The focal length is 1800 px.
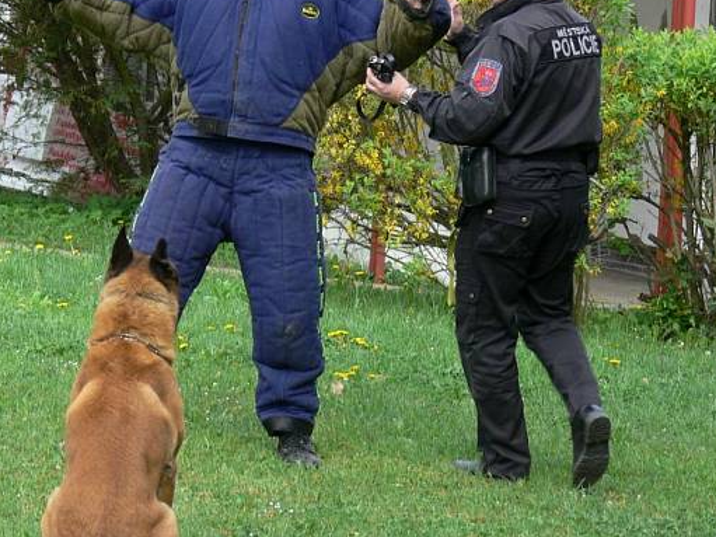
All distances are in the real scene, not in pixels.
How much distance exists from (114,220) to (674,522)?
892 centimetres

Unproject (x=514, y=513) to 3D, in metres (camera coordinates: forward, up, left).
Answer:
(6.25, -0.85, -0.54)

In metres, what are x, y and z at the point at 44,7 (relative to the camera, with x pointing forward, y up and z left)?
(15.80, 2.29, 2.76)

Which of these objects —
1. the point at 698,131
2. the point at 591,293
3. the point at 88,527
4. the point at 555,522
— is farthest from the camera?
the point at 591,293

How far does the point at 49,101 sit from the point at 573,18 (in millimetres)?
10090

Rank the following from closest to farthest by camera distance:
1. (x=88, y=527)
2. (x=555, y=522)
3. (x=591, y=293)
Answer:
(x=88, y=527)
(x=555, y=522)
(x=591, y=293)

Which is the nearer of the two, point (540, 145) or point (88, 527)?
point (88, 527)

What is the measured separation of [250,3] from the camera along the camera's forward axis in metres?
6.64

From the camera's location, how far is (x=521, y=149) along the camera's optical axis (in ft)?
21.4

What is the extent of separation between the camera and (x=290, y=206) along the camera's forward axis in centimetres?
676

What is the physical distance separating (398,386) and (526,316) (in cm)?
177

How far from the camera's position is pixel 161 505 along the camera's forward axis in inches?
192

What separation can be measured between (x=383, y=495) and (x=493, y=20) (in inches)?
70.4

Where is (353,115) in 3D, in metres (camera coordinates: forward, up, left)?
(11.03, 0.93, 0.03)

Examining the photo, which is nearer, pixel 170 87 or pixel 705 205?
pixel 705 205

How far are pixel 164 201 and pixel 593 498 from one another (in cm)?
193

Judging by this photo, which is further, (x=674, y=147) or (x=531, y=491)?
(x=674, y=147)

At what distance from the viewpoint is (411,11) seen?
6.53 m

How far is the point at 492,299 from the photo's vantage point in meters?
6.68

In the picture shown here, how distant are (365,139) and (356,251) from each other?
3250 mm

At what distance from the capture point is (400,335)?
32.1ft

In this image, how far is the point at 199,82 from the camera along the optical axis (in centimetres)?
670

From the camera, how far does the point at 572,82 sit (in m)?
6.56
